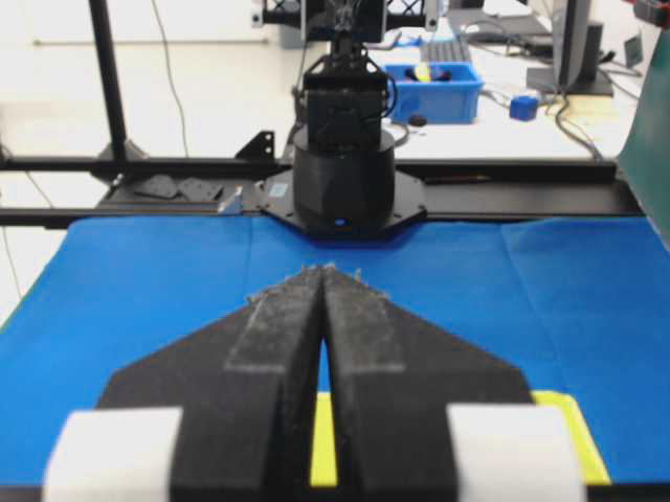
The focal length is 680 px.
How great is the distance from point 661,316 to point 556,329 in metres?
0.114

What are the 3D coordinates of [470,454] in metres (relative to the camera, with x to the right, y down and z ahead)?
(0.016, 0.022, 0.077)

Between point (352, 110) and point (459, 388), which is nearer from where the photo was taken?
point (459, 388)

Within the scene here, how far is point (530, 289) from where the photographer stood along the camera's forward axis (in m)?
0.702

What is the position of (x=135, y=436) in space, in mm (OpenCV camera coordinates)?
(-22, 20, 78)

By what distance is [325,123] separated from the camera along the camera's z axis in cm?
76.0

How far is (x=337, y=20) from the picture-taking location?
2.245 feet

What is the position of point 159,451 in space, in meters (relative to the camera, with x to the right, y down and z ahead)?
(-0.020, 0.023, 0.081)

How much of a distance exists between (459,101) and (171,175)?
0.664 meters

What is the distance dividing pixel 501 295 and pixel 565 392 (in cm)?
62.7

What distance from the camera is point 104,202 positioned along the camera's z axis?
2.845 ft

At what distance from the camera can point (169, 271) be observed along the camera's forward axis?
72.1 cm

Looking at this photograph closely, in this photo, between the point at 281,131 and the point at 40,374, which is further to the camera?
the point at 281,131

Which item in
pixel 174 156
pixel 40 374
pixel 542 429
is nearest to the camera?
pixel 542 429

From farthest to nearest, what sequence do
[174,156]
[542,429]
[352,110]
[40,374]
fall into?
[174,156], [352,110], [40,374], [542,429]

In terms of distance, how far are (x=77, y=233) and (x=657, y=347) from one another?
62.7 centimetres

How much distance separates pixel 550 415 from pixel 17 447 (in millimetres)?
61

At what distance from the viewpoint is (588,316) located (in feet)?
2.173

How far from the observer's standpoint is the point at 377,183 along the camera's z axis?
793mm

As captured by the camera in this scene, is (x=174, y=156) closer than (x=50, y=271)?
No

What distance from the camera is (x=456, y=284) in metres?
0.708

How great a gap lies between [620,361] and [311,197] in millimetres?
380

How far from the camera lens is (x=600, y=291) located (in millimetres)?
701
